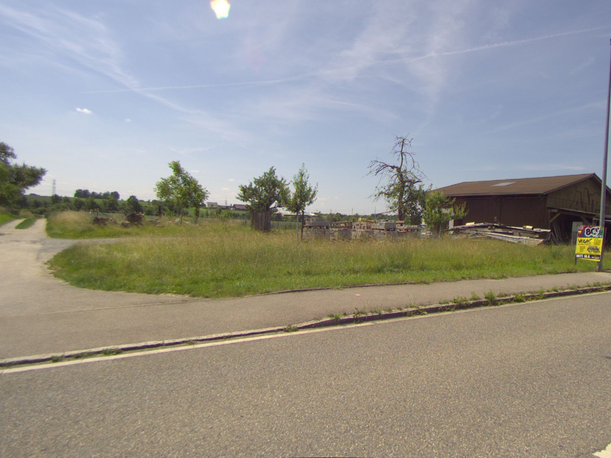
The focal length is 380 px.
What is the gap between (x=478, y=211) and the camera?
118 feet

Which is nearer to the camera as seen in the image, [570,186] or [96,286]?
[96,286]

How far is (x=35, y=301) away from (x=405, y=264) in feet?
27.3

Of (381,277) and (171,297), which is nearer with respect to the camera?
(171,297)

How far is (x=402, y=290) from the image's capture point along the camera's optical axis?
25.2 feet

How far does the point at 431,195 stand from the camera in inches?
840

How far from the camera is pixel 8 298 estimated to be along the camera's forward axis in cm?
689

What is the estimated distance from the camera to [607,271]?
39.1 feet

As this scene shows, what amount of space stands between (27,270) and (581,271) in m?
16.5

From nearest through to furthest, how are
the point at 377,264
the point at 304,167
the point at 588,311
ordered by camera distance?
1. the point at 588,311
2. the point at 377,264
3. the point at 304,167

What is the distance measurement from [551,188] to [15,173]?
221ft

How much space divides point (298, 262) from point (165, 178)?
2678cm

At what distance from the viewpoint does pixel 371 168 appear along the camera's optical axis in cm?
2691

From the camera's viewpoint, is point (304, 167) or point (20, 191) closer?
point (304, 167)

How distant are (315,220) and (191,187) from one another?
1806cm

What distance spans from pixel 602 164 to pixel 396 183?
44.4 ft

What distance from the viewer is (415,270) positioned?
1000cm

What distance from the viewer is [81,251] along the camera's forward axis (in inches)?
497

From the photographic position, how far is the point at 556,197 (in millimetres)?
31865

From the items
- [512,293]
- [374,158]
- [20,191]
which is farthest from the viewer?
[20,191]

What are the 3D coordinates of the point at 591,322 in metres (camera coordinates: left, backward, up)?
(-4.68, -5.83, -1.47)

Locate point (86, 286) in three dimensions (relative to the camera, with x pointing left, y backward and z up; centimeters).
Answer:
(452, -811, -115)

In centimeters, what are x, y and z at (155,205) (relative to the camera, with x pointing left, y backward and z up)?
(1141, -2956, 175)
